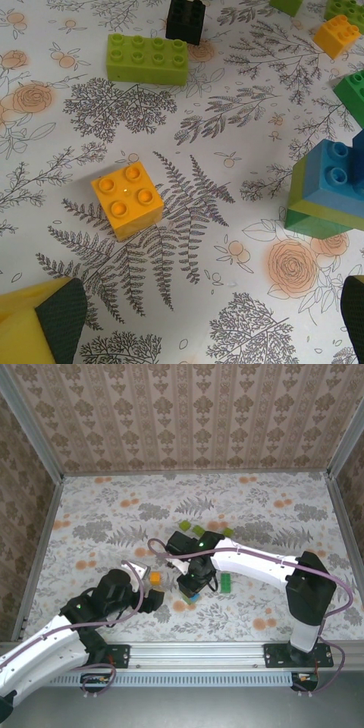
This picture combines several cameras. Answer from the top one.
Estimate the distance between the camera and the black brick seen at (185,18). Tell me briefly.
It's about 26.1 cm away.
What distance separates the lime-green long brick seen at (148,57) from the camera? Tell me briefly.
The depth is 23.9 cm.
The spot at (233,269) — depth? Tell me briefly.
20.2 cm.
